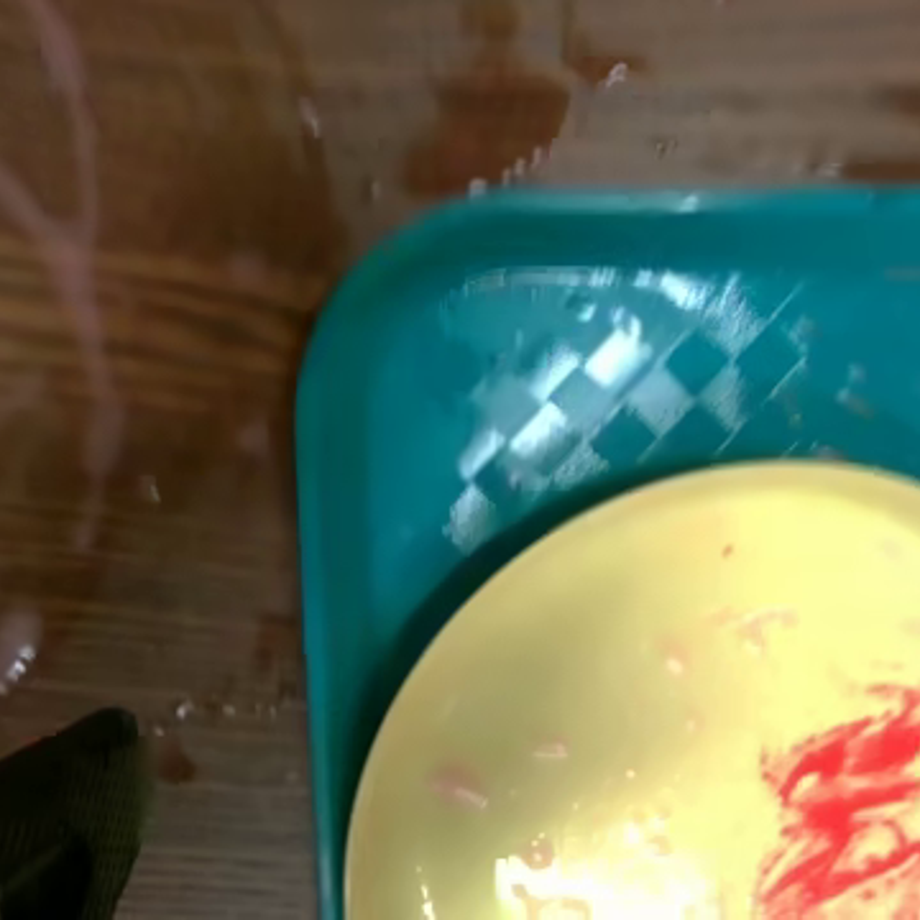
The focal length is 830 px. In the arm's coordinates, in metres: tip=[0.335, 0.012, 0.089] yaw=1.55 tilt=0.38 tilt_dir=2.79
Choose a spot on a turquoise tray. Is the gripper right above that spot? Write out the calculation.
Turquoise tray: pixel (583, 343)
Going straight down, the gripper lands at: (495, 579)
Gap right in the image ≈ 0.021 m
Gap up in the image ≈ 0.051 m
Image right, in the arm's axes = (cos(yaw), sin(yaw)) = (cos(1.55), sin(1.55)) = (0.021, 1.000)
Image up, in the arm's axes = (-sin(yaw), cos(yaw)) = (-1.000, 0.021)
Move = gap right × image right + gap up × image up = 0.021 × (0.021, 1.000) + 0.051 × (-1.000, 0.021) = (-0.051, 0.022) m
Goal = tip + move = (0.335, 0.012) + (-0.051, 0.022) = (0.284, 0.034) m
Length of the move = √((-0.051)² + 0.022²) = 0.056 m
Lined up (within 0.02 m)? 0.056 ≥ 0.02, so no
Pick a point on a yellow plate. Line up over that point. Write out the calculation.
Yellow plate: pixel (686, 701)
Going straight down, the gripper lands at: (495, 579)
Gap right in the image ≈ 0.047 m
Gap up in the image ≈ -0.033 m
Image right, in the arm's axes = (cos(yaw), sin(yaw)) = (cos(1.55), sin(1.55)) = (0.021, 1.000)
Image up, in the arm's axes = (-sin(yaw), cos(yaw)) = (-1.000, 0.021)
Move = gap right × image right + gap up × image up = 0.047 × (0.021, 1.000) + (-0.033) × (-1.000, 0.021) = (0.034, 0.046) m
Goal = tip + move = (0.335, 0.012) + (0.034, 0.046) = (0.369, 0.058) m
Length of the move = √(0.034² + 0.046²) = 0.057 m
Lined up already (within 0.02 m)? 0.057 ≥ 0.02, so no
